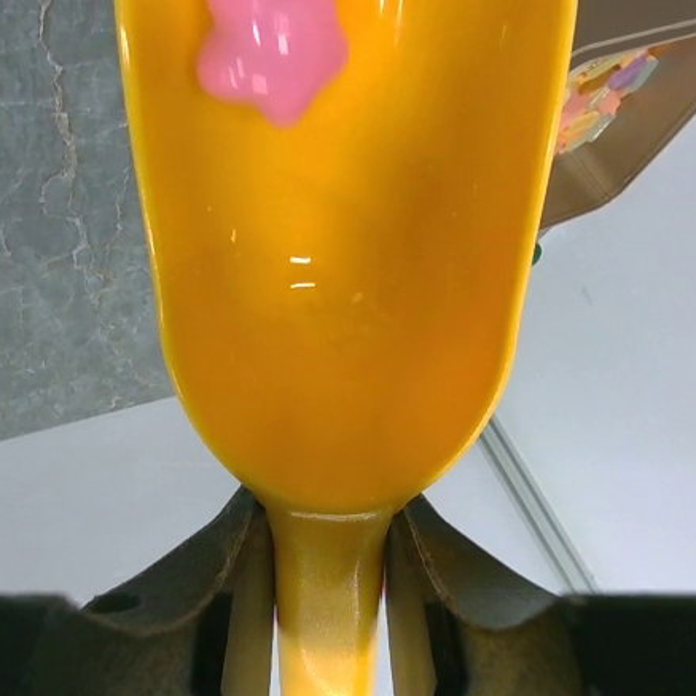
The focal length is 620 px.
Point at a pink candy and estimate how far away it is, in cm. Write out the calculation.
Position in the image: (271, 48)
Opposite edges: (198, 63), (344, 63)
Size in pixels = 344 - 198 = 146 px
Actual size ≈ 2.1 cm
Depth = focal length · actual size / size in pixels = 620 · 2.1 / 146 = 8.9 cm
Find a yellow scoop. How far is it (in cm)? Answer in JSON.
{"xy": [343, 271], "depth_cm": 10.0}
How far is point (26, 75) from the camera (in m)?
0.24
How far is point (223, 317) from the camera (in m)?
0.10
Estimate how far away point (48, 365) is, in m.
0.44
